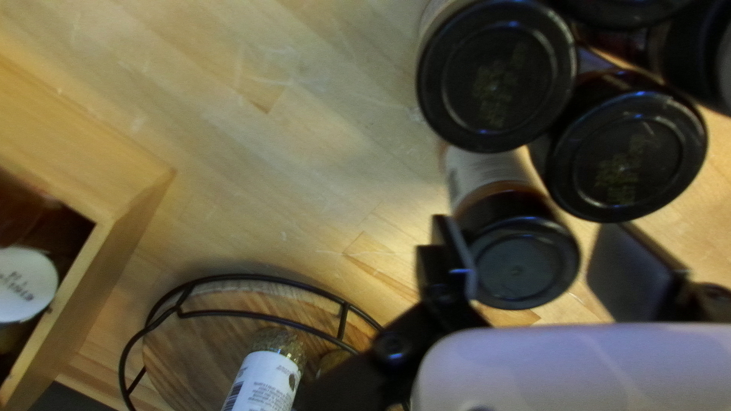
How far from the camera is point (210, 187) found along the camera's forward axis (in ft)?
0.893

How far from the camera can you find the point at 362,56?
216 millimetres

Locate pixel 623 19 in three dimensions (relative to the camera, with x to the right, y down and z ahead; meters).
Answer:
(0.066, -0.049, 0.102)

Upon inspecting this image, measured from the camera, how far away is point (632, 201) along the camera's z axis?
124 millimetres

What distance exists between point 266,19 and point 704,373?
22.2cm

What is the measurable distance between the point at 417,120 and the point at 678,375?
7.15 inches

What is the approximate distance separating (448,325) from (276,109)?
7.01 inches

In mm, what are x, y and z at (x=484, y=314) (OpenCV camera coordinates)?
(92, 77, 304)

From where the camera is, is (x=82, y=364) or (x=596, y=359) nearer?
(x=596, y=359)

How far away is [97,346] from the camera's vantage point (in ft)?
1.271

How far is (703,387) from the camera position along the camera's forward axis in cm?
6.9

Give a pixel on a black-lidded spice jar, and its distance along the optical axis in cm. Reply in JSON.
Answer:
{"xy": [521, 262], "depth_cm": 14.1}

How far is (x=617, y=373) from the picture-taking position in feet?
0.235

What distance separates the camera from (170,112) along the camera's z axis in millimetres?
246

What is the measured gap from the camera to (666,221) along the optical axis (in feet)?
0.806

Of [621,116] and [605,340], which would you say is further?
[621,116]

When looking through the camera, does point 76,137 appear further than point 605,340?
Yes

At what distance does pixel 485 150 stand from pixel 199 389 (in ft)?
1.143
